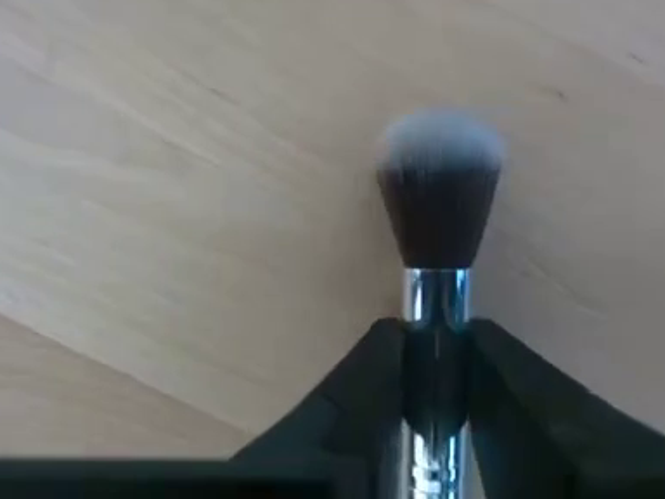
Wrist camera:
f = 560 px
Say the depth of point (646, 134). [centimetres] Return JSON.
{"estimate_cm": 8.7}
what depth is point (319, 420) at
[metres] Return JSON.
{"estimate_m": 0.066}
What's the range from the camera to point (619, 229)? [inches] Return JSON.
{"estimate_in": 3.5}
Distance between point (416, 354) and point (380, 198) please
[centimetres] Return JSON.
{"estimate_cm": 2.6}
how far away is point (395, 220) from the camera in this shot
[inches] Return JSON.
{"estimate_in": 3.6}
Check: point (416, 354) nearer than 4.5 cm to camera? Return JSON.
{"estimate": false}
